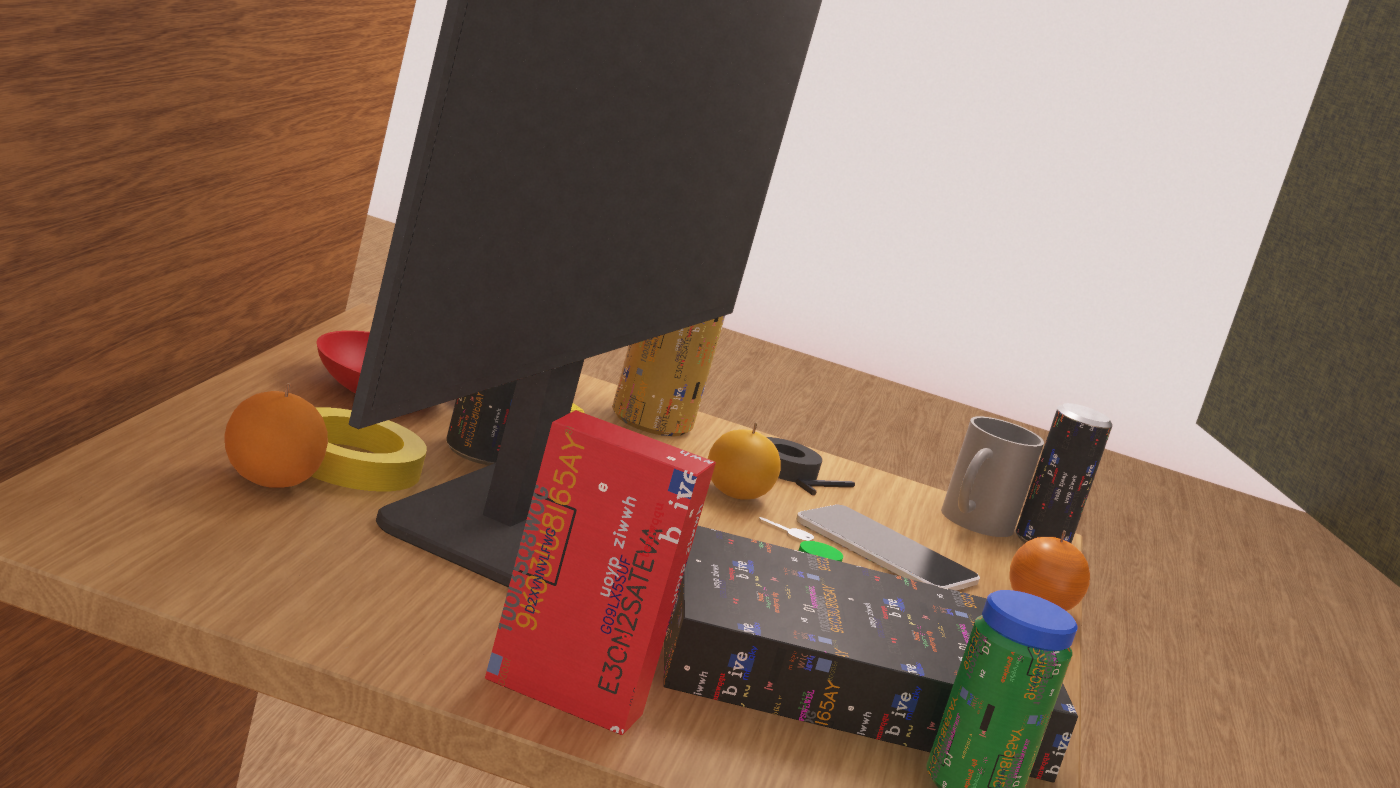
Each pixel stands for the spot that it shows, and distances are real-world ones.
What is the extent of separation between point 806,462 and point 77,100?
2.521 ft

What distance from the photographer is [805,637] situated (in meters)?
1.301

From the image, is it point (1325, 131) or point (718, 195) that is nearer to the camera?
point (718, 195)

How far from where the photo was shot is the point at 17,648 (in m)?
1.473

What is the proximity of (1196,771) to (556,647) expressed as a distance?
2.883m

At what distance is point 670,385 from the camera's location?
1.798m

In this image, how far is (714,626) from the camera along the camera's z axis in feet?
4.196

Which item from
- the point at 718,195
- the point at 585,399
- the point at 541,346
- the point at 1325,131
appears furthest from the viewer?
the point at 1325,131

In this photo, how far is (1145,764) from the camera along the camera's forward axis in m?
3.783

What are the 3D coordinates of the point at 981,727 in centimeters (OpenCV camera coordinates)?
(18.0, 21.3, 122.8)

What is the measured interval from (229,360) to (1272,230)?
17.676 feet

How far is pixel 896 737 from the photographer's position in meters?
1.304

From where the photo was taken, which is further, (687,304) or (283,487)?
(687,304)

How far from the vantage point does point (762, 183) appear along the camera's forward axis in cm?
167.5

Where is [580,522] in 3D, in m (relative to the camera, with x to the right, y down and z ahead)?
(-0.074, 0.079, 1.189)

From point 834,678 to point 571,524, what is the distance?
226 millimetres

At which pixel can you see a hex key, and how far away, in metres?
(822, 483), 1.801 metres

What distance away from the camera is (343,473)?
1.475 metres
